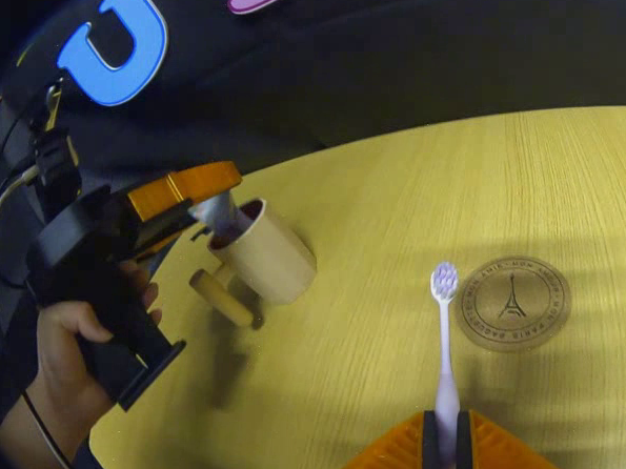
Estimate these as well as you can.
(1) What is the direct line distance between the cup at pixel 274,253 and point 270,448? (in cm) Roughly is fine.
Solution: 20 centimetres
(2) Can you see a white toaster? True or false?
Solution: False
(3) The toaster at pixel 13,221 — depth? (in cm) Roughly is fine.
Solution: Toaster not found
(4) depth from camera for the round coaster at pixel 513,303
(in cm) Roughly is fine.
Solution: 20 centimetres
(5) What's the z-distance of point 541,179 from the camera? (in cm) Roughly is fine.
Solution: 28 centimetres
